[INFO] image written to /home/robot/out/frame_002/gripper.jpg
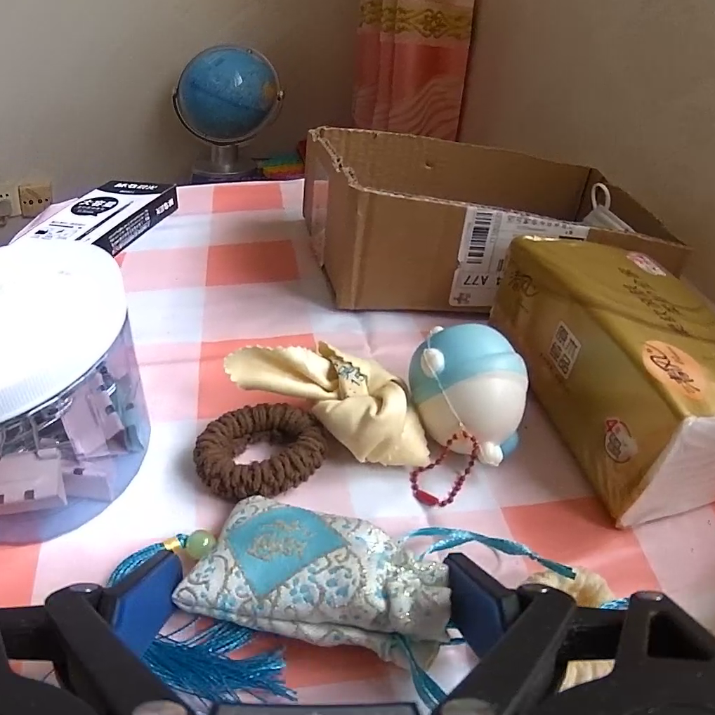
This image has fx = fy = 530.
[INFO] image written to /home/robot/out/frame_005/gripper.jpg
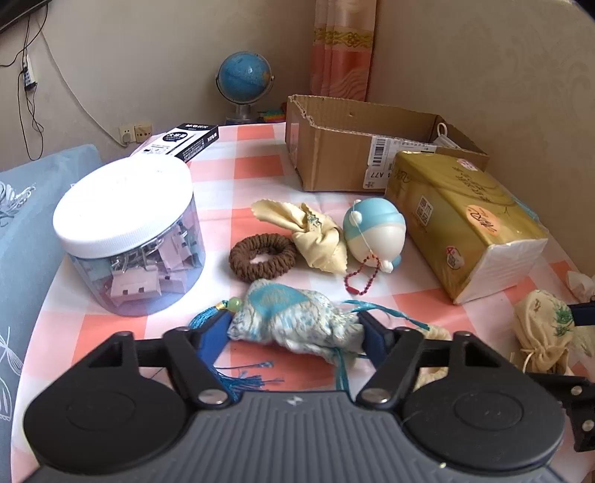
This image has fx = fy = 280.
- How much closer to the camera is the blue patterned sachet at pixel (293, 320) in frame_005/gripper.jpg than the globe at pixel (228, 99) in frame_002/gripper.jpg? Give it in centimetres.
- 70.7 cm
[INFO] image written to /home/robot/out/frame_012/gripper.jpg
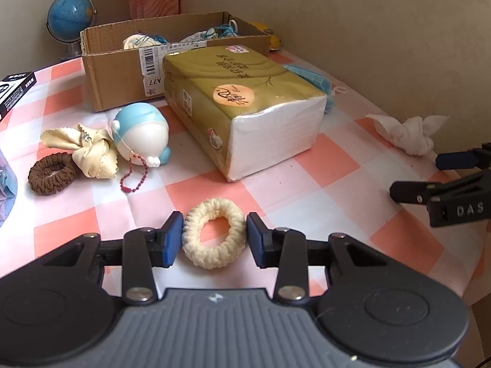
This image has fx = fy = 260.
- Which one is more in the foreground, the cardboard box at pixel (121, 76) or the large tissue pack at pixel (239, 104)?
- The large tissue pack
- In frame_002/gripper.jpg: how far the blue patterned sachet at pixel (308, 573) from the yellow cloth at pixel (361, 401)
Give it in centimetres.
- 7.3 cm
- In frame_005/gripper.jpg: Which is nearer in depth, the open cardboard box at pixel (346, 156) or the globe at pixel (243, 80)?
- The open cardboard box
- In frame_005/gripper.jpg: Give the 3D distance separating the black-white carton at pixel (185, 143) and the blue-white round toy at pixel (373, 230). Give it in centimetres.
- 26.7 cm
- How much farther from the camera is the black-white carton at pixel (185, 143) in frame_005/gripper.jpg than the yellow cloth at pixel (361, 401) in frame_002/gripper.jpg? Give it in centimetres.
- 13.1 cm
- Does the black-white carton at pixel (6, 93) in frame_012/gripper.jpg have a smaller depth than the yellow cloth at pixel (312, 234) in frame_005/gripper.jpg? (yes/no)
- No
